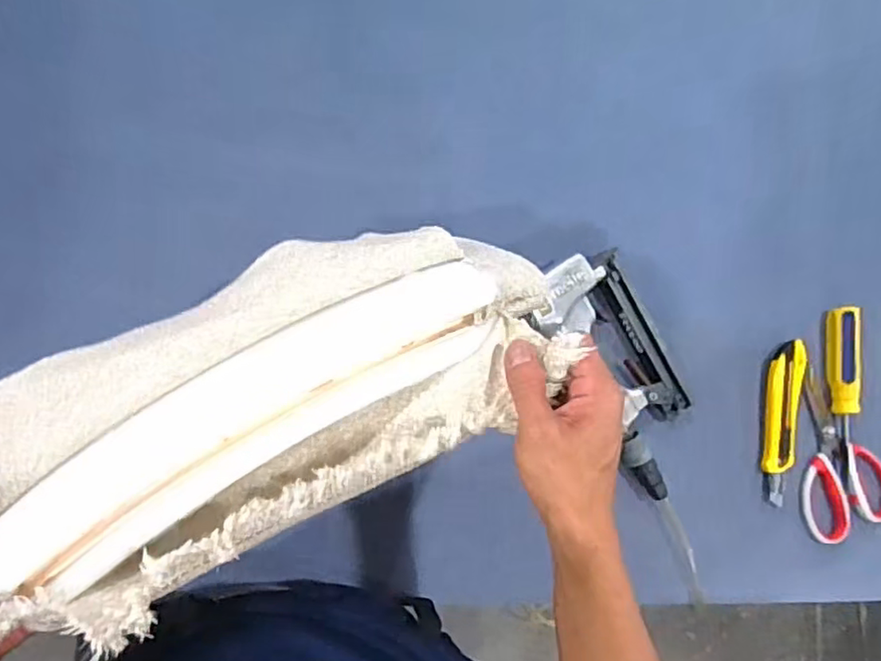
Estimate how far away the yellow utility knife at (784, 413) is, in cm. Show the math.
Opposite edges: (793, 340), (770, 504)
Physical size across the line of sight ≈ 17.6 cm
Apparent size = √((793 − 770)² + (504 − 340)²) = 166 px
Focal length ≈ 620 px
Depth = focal length × physical size ÷ apparent size = 620 × 17.6 ÷ 166 = 65.7 cm
